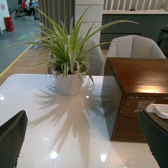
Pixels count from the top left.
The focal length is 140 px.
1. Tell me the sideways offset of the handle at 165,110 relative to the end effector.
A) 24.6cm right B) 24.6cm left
A)
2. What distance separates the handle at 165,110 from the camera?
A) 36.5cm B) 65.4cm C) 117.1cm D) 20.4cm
A)
